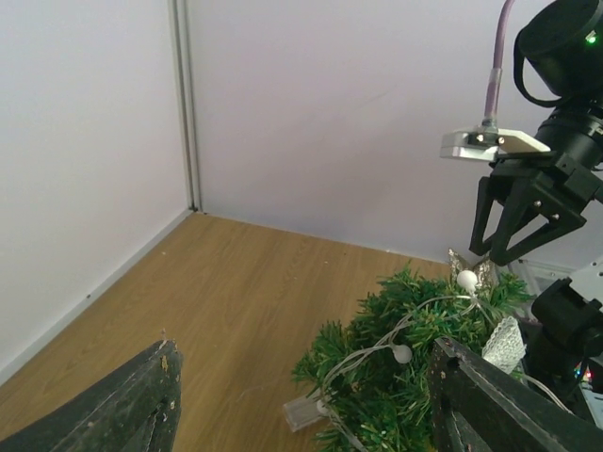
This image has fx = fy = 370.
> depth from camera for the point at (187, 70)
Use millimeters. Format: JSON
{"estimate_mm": 794}
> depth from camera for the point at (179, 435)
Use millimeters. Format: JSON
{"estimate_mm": 82}
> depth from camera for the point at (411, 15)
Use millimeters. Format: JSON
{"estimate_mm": 646}
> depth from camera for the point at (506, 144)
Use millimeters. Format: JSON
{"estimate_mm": 330}
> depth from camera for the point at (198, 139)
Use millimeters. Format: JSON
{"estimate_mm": 889}
